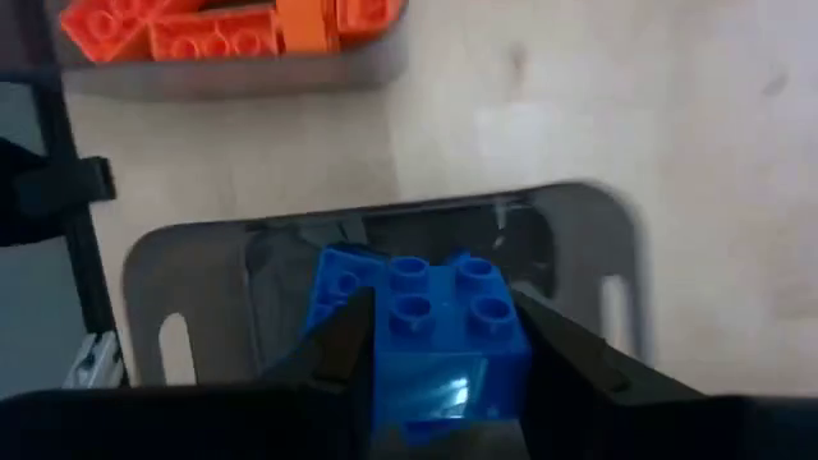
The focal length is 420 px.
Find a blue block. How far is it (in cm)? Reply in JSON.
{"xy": [453, 349], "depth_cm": 7.9}
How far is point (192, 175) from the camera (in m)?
0.239
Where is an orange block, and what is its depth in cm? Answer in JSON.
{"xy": [228, 32], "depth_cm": 20.2}
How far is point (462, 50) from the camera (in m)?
0.221
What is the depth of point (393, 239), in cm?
23.4
